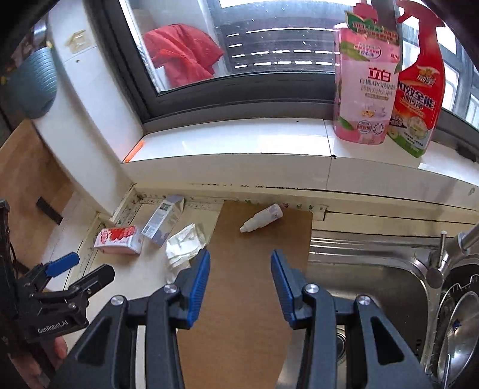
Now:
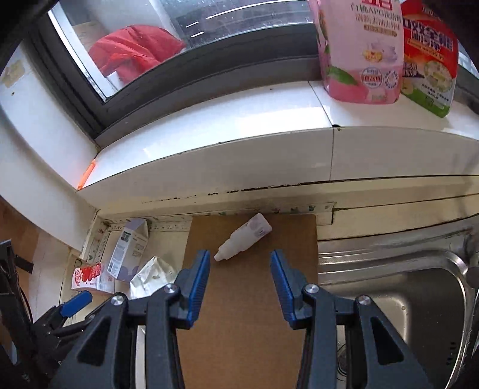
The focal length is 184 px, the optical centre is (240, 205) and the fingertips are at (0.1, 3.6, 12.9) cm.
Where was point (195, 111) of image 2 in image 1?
[234, 124]
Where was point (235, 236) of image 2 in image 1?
[257, 215]
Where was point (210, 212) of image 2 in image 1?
[239, 198]
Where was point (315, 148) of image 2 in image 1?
[317, 168]
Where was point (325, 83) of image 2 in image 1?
[334, 124]
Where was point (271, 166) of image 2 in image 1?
[288, 174]
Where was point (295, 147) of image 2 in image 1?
[305, 164]
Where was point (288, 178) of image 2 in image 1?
[298, 184]
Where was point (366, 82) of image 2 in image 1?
[359, 129]
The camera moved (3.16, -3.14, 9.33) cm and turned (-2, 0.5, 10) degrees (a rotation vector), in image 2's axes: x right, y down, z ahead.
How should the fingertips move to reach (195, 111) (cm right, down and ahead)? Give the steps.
In image 1: (234, 124)
Lens distortion: too large to triangulate
Depth by eye ≈ 21.6 cm
Right of the camera ≈ -6.1 cm
Down from the camera ≈ -12.6 cm
From the fingertips = (right, down, depth) - fingertips = (-6.1, -12.6, 21.6) - (0.1, 3.6, 12.9) = (-6.2, -16.2, 8.7) cm
Between the fingers? no
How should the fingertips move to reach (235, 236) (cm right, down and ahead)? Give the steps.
In image 1: (257, 215)
Lens distortion: small
Corrected for the turn = (257, 215) rotated by (2, -0.5, -10) degrees = (256, 206)
Parallax in y = 206 - 236 = -30 px
Pixels from centre = 206 - 205 = 1 px
Depth = (focal length × move down - pixels from centre × move ahead) / parallax = (184 × (-3.14) - 1 × 9.33) / (-30) = (-577.76 - 9.33) / (-30) = -587.09 / (-30) = 19.6 cm
Right of the camera = (x - centre x) × depth / focal length = (235 - 240) × 19.6 / 184 = -0.5 cm
Down from the camera = (y - centre y) × depth / focal length = (236 - 205) × 19.6 / 184 = 3.3 cm
From the fingertips = (right, down, depth) - fingertips = (-0.5, 3.3, 19.6) - (0.1, 3.6, 12.9) = (-0.6, -0.3, 6.7) cm
Between the fingers? no
